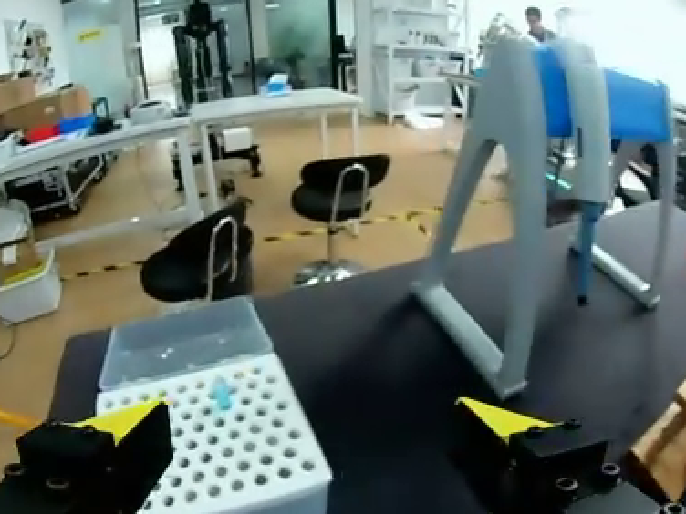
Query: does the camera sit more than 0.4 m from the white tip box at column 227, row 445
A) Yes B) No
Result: B) No
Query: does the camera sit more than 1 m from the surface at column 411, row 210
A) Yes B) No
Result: A) Yes
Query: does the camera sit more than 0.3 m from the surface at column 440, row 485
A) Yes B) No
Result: B) No
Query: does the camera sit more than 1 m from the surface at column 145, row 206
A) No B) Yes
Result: B) Yes
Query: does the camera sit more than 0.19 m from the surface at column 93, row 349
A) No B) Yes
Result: B) Yes
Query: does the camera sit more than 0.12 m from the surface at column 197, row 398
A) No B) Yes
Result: B) Yes
